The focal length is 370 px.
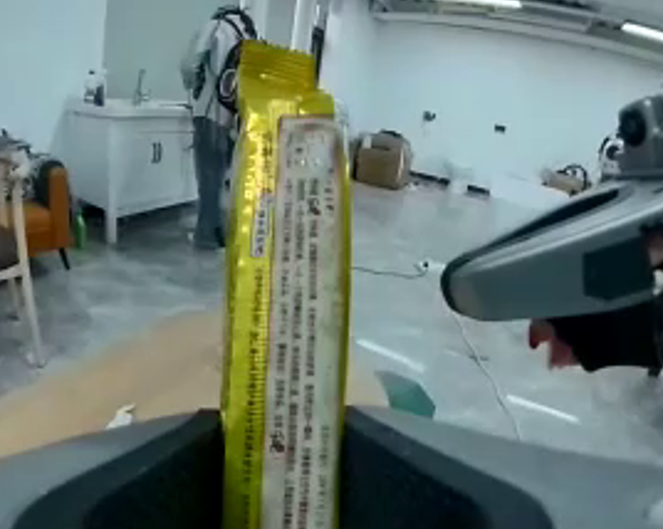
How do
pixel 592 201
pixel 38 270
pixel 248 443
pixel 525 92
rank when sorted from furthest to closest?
pixel 525 92 > pixel 38 270 > pixel 592 201 > pixel 248 443

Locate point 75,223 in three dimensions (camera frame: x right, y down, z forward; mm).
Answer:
(-1453, -211, 1822)

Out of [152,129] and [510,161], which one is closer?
[152,129]

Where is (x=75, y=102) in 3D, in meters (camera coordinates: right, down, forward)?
(-1.510, -0.954, 1.775)

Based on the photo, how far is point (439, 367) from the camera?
1556 millimetres

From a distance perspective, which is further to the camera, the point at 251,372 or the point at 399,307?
the point at 399,307

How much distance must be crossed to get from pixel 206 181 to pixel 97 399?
5.665 feet

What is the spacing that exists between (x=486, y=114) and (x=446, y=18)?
5.021ft

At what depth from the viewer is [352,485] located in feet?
0.337

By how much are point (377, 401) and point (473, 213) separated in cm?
408.8

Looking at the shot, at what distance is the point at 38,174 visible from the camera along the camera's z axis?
1.339 m

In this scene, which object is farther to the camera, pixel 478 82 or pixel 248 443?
pixel 478 82

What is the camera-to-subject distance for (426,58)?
5.190m

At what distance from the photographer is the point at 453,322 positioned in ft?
6.315

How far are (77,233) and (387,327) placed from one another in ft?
5.742

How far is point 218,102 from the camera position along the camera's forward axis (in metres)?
1.875

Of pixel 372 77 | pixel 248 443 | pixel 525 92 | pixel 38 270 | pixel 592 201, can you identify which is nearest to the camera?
pixel 248 443

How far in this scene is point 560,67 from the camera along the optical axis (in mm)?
4578

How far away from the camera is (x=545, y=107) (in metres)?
4.852

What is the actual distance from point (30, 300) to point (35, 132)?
139.2cm

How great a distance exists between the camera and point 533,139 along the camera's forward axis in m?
5.070

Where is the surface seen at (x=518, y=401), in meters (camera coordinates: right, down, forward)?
(0.749, 0.552, 1.429)

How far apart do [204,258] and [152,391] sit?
156.9 cm
